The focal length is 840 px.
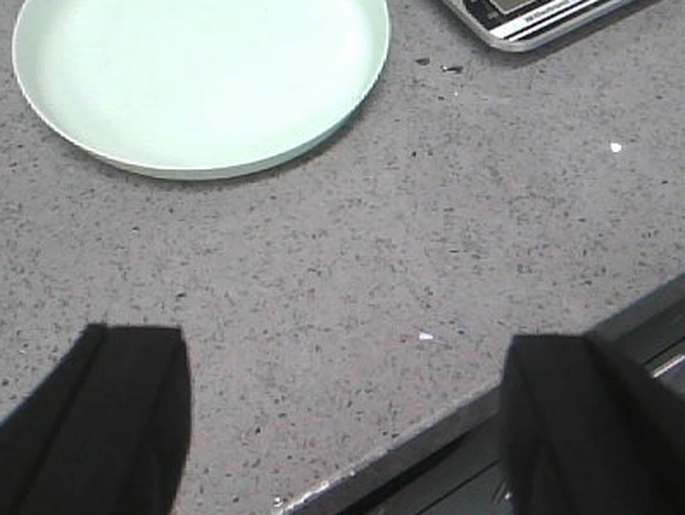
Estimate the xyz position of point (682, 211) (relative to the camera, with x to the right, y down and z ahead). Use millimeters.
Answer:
(152, -21, 377)

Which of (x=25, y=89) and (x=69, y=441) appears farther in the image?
(x=25, y=89)

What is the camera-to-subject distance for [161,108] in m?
0.401

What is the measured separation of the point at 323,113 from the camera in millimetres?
397

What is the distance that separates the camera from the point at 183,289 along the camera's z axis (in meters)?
0.354

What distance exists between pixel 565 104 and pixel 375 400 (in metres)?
0.181

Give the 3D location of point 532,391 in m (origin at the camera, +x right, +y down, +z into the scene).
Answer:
(0.022, 0.016, 0.101)

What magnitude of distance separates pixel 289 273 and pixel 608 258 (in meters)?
0.137

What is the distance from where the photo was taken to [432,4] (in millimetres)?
449

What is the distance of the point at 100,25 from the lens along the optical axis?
431 mm

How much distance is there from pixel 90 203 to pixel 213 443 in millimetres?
126

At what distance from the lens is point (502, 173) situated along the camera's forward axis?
38.8 centimetres

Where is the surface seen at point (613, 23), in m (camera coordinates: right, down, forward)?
(0.145, -0.125, 0.443)

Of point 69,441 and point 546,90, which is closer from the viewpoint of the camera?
point 69,441

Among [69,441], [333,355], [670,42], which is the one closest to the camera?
[69,441]

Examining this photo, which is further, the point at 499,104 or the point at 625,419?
the point at 499,104

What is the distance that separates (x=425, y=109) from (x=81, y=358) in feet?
1.061

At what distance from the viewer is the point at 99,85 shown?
0.408 meters

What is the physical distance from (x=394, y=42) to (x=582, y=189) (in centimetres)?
12.6

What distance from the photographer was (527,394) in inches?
4.01

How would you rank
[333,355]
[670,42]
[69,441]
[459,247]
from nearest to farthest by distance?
[69,441] → [333,355] → [459,247] → [670,42]

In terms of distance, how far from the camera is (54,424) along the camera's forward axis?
0.092 meters

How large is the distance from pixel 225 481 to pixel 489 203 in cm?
16.4
